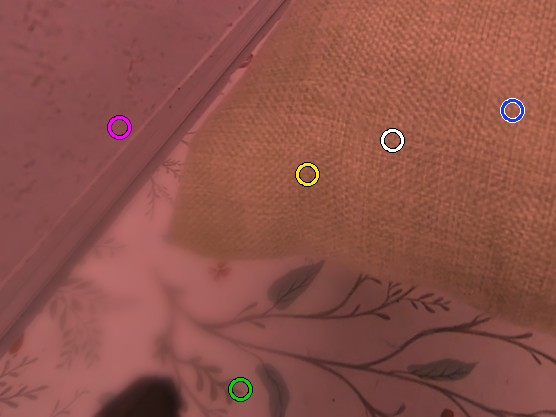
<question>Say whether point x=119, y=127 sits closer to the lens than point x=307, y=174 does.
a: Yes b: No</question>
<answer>b</answer>
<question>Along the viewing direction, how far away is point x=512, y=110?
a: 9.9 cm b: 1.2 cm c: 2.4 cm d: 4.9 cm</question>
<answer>a</answer>
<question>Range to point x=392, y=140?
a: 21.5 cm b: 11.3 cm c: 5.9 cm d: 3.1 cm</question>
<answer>b</answer>
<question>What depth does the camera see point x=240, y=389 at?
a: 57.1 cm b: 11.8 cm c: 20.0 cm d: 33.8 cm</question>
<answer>c</answer>
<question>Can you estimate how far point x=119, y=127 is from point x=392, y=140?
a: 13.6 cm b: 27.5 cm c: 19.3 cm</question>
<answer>b</answer>
